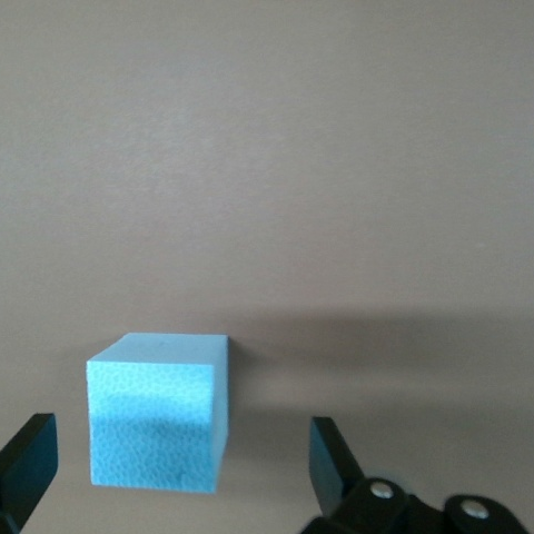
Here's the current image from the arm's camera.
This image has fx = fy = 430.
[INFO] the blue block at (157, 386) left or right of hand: Left.
